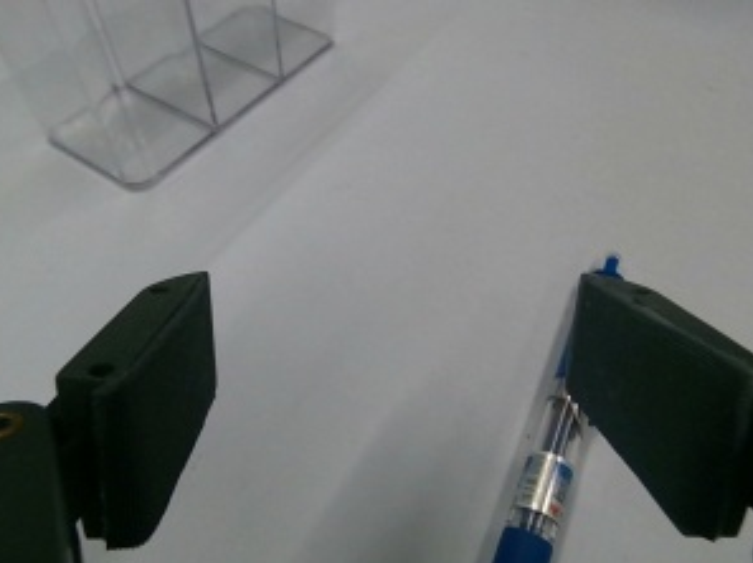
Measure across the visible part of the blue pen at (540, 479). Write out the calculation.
Actual size ≈ 1.1 cm
Endpoints: (524, 475), (565, 487)
Size in pixels = √((565 - 524)² + (487 - 475)²) = 43 px
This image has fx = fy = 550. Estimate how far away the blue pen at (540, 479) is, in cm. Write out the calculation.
Distance from the camera = focal length × actual size / size in pixels = 550 × 1.1 / 43 = 14.1 cm
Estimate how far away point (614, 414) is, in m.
0.09
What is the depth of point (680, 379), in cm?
7.9
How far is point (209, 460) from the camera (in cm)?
14.9
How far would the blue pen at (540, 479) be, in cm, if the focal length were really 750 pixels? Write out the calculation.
Distance from the camera = focal length × actual size / size in pixels = 750 × 1.1 / 43 = 19.2 cm
